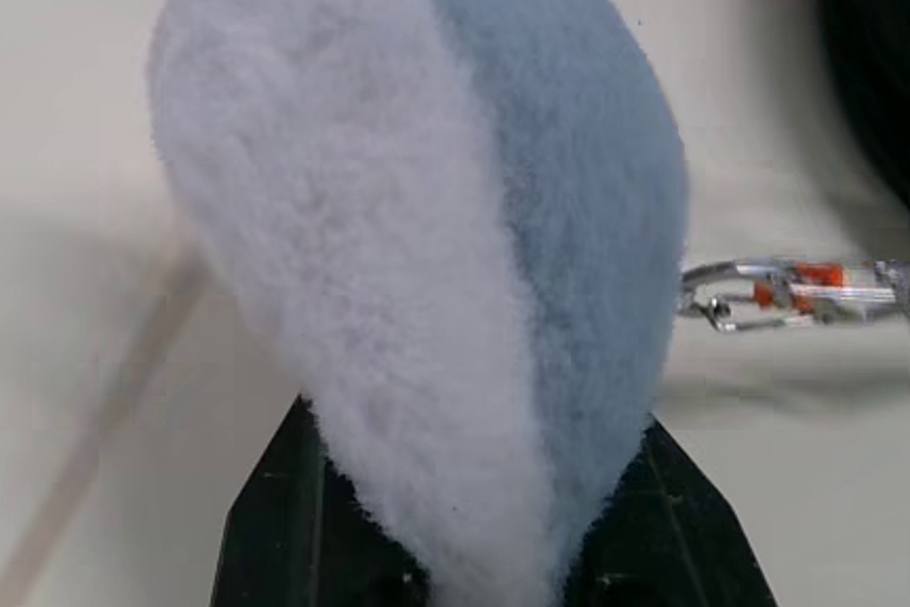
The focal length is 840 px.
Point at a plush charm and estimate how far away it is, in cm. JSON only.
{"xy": [418, 133], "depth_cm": 6.1}
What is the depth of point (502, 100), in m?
0.062
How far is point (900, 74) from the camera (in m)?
0.130
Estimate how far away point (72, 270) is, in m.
0.166
